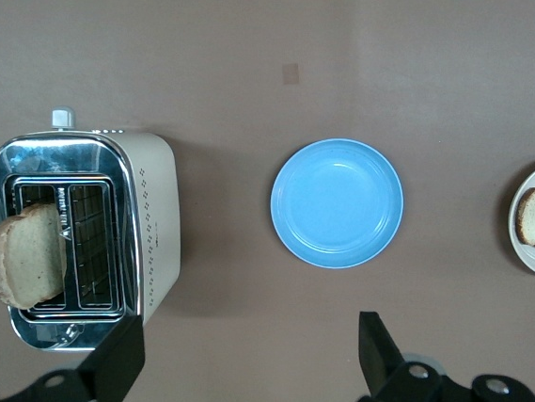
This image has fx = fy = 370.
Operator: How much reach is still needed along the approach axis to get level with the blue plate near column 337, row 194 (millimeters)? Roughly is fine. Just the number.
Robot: 395
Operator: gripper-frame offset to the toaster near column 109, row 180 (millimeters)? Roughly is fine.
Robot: left: 166, up: 47, forward: 222
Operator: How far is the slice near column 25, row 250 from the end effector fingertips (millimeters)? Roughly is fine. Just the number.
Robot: 322
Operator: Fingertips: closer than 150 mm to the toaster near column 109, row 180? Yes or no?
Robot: no
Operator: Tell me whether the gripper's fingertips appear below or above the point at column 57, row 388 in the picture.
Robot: above
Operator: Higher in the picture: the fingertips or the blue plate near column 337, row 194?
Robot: the blue plate near column 337, row 194
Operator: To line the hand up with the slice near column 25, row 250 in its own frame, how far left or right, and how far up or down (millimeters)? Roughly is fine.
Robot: left: 247, down: 25
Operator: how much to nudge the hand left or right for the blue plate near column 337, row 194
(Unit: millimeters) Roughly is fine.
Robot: right: 102
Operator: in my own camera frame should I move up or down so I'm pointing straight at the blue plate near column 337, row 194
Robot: up
